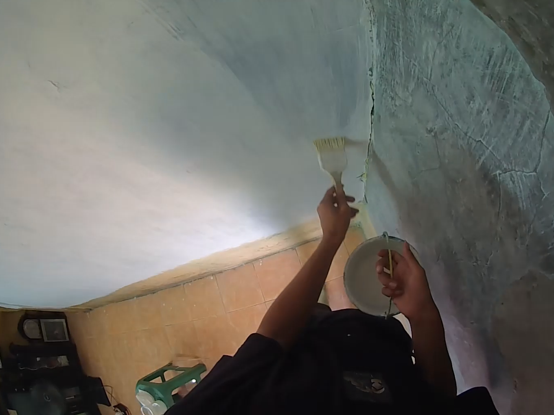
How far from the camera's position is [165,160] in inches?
18.75

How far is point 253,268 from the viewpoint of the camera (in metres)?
1.636

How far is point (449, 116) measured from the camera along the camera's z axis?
22.8 centimetres

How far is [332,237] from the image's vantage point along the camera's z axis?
1.715 ft

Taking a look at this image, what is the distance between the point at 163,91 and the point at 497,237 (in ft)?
1.587

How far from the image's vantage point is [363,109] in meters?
0.483

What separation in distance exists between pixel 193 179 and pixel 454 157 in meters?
0.527

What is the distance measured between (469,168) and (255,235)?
1.001 metres

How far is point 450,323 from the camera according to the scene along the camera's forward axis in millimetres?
412

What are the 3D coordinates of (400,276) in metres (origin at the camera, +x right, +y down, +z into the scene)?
(0.219, 0.123, 0.397)

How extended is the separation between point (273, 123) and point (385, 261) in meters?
0.336

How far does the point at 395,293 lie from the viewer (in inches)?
15.27

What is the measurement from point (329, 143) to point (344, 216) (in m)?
0.178

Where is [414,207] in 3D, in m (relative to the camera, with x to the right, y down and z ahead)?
(0.285, -0.001, 0.466)

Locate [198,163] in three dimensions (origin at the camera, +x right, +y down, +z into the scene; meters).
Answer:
(-0.171, -0.096, 0.519)

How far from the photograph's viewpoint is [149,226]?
2.292ft

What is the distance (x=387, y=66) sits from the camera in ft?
1.048
